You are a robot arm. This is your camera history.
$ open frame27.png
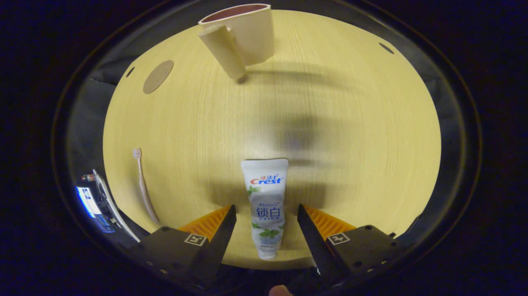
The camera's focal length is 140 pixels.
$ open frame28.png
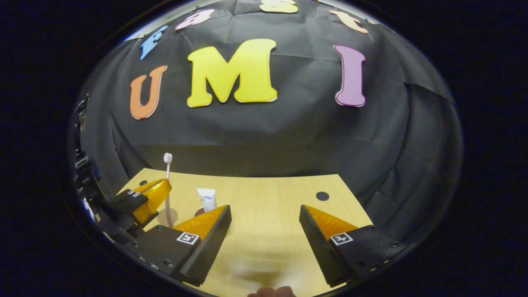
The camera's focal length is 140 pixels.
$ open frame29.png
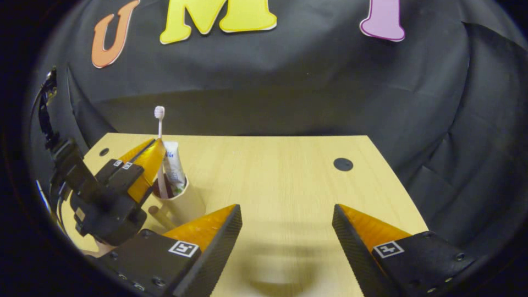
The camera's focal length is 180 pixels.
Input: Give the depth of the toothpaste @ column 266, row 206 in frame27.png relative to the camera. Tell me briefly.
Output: Roughly 0.132 meters.
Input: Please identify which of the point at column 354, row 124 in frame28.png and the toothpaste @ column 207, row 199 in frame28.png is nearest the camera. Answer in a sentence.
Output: The toothpaste @ column 207, row 199 in frame28.png is nearer the lens.
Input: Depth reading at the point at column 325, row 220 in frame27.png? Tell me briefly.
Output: Approximately 0.098 meters.
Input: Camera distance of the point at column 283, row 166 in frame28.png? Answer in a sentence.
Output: It's roughly 0.552 meters from the lens.
